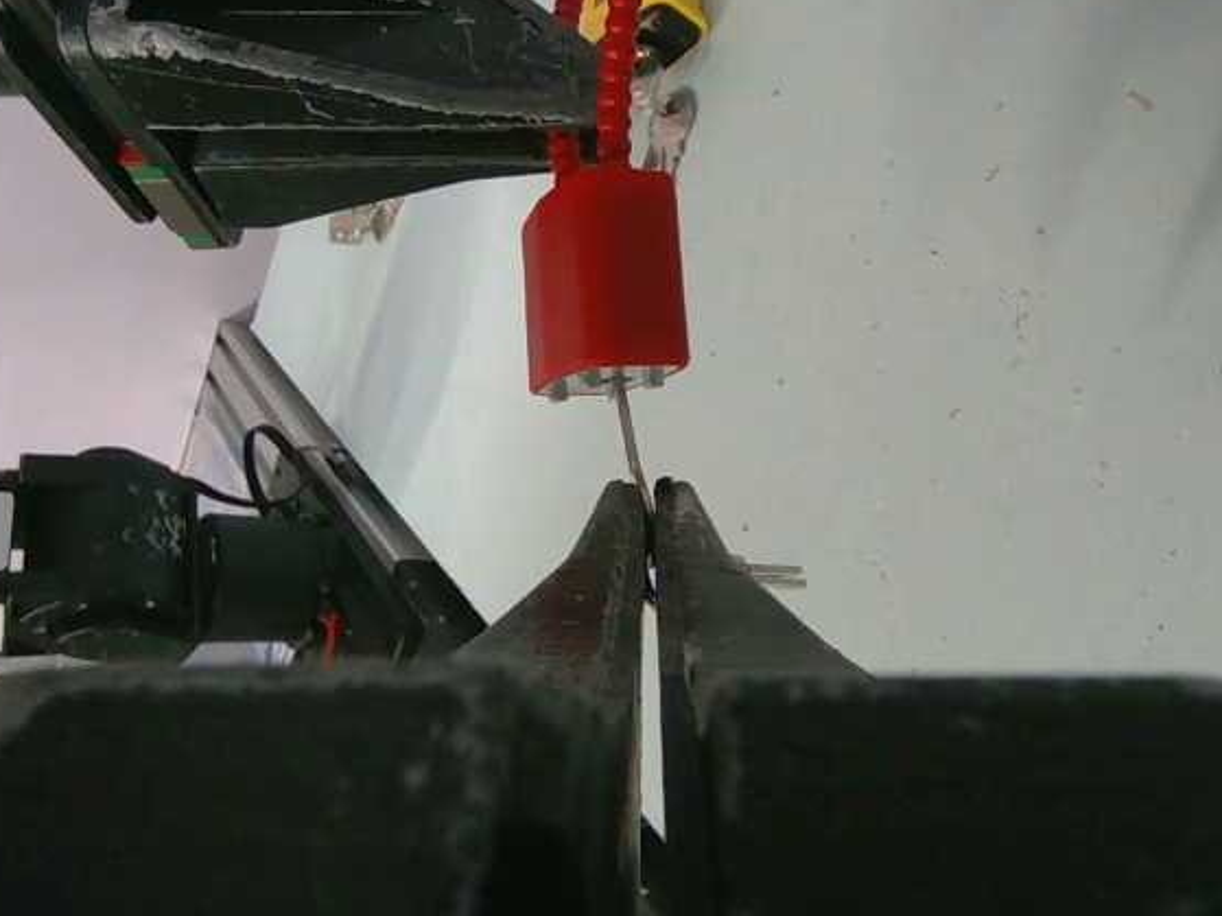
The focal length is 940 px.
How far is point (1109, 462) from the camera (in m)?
0.207
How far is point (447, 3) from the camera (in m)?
0.167
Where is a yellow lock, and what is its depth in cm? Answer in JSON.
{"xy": [672, 25], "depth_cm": 32.4}
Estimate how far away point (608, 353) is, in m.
0.134
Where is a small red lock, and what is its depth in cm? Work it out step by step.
Location: (600, 237)
Opposite edges: (528, 286), (680, 273)
Apparent size = √((680 − 528)² + (286 − 273)²) = 153 px
Actual size ≈ 2.3 cm
Distance = focal length × actual size ÷ apparent size = 940 × 2.3 ÷ 153 = 14.1 cm
